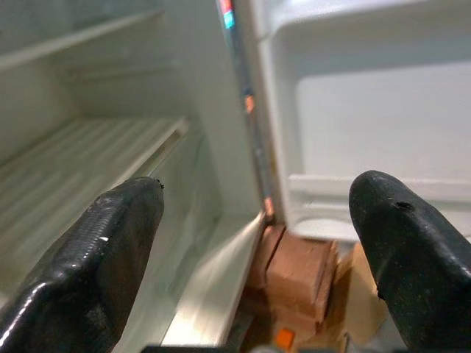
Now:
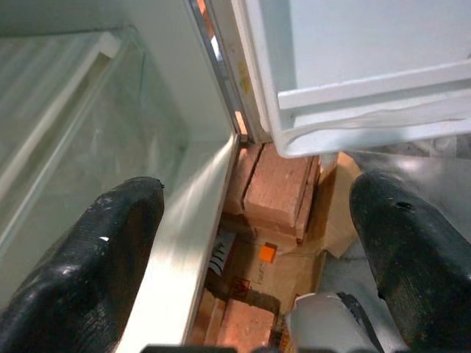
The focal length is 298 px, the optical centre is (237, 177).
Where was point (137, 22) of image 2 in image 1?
[202, 115]
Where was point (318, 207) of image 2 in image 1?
[336, 293]
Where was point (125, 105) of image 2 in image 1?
[183, 171]
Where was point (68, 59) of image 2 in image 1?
[153, 132]
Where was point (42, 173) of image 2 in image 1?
hidden
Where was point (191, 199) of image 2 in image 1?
[221, 262]
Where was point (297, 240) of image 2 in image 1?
[316, 324]
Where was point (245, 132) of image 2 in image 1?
[271, 212]
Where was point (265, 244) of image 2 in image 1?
[283, 329]
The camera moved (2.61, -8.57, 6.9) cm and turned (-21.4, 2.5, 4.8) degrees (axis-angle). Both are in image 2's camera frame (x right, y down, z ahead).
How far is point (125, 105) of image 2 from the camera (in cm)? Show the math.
Same point in image 1: (183, 171)
Lens distortion: small
Corrected for the turn = (183, 171) rotated by (21.4, -2.5, -4.8) degrees = (159, 59)
Parallax in y = 59 - 105 = -46 px
Pixels from centre = 59 - 177 = -118 px
Depth = (focal length * move down - pixels from centre * move ahead) / parallax = (298 * (-8.57) - (-118) * 6.9) / (-46) = (-2553.86 - (-814.2)) / (-46) = -1739.66 / (-46) = 37.8 cm
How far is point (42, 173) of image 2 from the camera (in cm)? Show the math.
Same point in image 1: hidden, so can't triangulate
Estimated depth: about 27.1 cm
